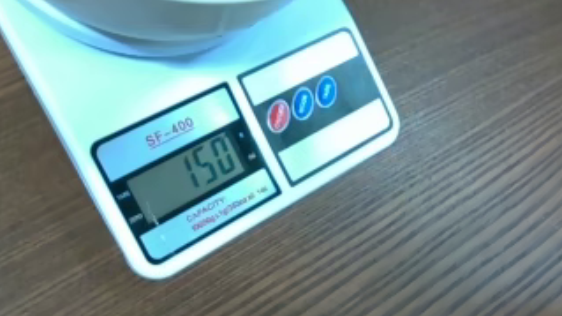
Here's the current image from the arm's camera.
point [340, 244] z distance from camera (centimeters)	28
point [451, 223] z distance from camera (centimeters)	31
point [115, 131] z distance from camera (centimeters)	23
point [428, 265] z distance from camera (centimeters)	30
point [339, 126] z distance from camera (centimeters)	28
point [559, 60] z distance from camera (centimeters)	37
